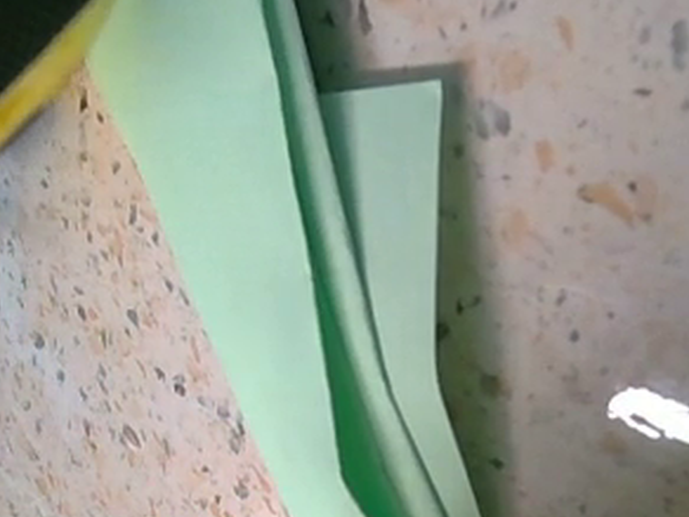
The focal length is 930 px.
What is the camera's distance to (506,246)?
72 mm

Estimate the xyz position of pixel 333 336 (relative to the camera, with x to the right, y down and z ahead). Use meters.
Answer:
(-0.001, 0.007, 0.087)

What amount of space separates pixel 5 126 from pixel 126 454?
0.167 ft

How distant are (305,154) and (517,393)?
0.029 meters

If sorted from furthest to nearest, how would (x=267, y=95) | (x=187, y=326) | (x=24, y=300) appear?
(x=24, y=300)
(x=187, y=326)
(x=267, y=95)

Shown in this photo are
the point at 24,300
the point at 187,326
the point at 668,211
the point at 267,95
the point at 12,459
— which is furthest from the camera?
the point at 12,459

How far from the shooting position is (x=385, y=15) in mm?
77

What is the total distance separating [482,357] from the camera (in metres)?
0.076

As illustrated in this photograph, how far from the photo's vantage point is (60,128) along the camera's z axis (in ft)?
0.426

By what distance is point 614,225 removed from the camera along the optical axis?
6.4 centimetres

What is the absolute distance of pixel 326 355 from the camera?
0.286 feet

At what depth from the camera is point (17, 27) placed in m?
0.099

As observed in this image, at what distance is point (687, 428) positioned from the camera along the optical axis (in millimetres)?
62

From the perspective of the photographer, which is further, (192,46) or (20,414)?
(20,414)

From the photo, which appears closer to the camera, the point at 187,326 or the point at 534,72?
the point at 534,72

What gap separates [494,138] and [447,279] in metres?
0.013

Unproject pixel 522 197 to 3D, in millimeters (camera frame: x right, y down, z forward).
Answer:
(13, -5, 70)

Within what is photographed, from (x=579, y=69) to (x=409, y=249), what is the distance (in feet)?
0.072

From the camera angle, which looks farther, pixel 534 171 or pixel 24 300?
pixel 24 300

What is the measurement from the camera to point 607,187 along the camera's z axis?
6.4cm

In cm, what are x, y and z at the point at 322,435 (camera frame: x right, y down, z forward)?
(-0.2, 1.8, 9.2)

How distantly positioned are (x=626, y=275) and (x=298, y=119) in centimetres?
3.5

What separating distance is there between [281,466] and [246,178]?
0.102 feet
